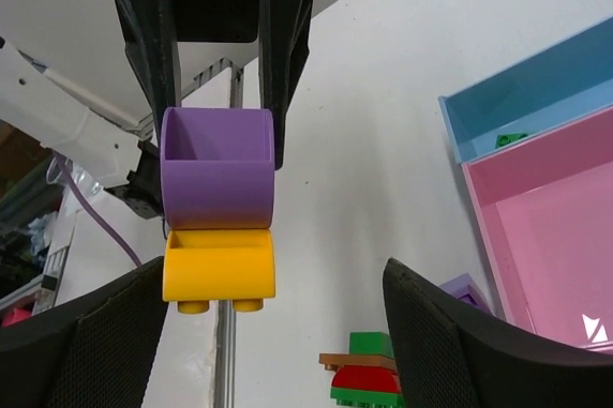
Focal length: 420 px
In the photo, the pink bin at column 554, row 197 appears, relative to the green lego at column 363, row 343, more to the right.
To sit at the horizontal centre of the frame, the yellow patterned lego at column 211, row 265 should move right.
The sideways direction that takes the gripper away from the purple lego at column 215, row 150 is right.
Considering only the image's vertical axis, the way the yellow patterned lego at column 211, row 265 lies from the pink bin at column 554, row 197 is down.
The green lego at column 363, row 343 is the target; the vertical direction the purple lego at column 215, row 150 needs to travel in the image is down.
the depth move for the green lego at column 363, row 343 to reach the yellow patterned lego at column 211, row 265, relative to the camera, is closer
